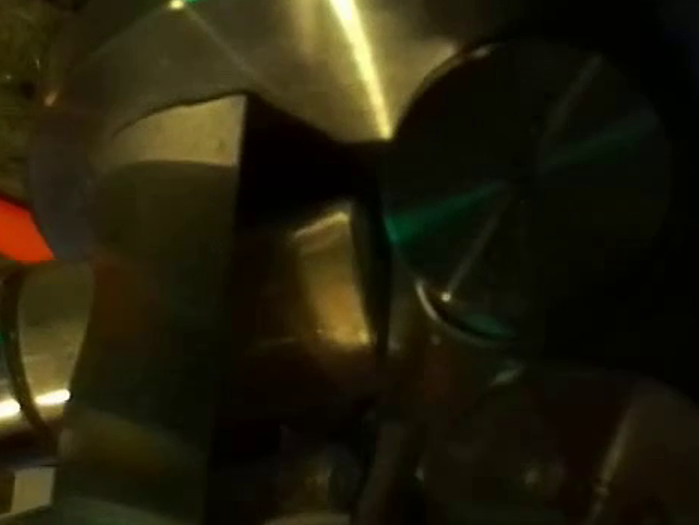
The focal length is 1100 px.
Of the spot at pixel (648, 415) and the spot at pixel (78, 130), the more distant from the viewpoint is the spot at pixel (78, 130).
The scene depth at the spot at pixel (95, 0) is 22 cm.
The spot at pixel (190, 62) lies at roughly 21 cm from the camera.
Of the spot at pixel (638, 480) and the spot at pixel (331, 38), the more distant from the viewpoint is the spot at pixel (331, 38).
The estimated depth of the spot at pixel (20, 11) from the camera is 24 cm.
